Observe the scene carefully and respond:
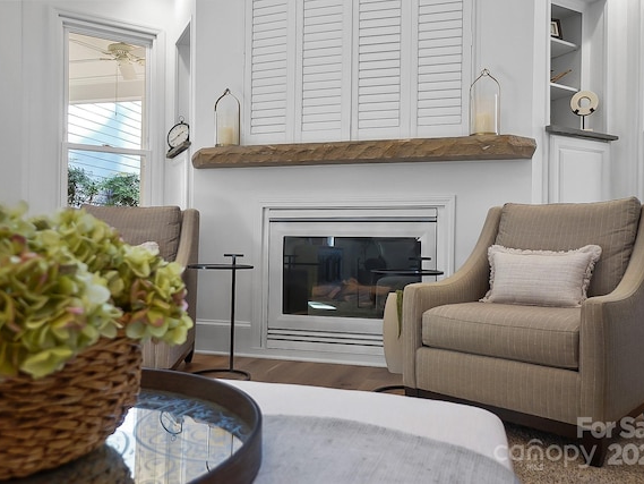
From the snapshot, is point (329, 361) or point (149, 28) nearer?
point (329, 361)

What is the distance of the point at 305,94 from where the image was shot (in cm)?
350

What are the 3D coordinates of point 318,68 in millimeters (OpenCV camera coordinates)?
(-21, -1068, 3477)

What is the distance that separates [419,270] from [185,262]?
1269mm

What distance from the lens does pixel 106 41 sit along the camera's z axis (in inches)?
176

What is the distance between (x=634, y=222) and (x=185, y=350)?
2.31 meters

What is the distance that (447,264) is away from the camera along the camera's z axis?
10.5 ft

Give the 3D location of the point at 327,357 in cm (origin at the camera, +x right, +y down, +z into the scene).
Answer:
(3, 70, 344)

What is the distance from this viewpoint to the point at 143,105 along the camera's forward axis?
4.59m

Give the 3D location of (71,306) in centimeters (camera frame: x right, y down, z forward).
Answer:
(-25, 7, 57)

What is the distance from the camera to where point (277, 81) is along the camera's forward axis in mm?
3556

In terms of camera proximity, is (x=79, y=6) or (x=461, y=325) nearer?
(x=461, y=325)

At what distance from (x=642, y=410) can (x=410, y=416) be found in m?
1.56

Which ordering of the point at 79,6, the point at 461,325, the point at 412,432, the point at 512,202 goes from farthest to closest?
the point at 79,6 → the point at 512,202 → the point at 461,325 → the point at 412,432

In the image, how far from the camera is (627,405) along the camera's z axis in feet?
6.33

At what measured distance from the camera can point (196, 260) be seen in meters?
3.24

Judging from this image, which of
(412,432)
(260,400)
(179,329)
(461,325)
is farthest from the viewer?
(461,325)

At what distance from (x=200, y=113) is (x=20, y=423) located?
129 inches

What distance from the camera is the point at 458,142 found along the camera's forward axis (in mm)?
3087

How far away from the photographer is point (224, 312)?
362 cm

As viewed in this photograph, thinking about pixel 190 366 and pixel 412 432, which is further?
pixel 190 366

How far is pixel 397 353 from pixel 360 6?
2.08m

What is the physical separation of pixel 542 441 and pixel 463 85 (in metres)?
2.01
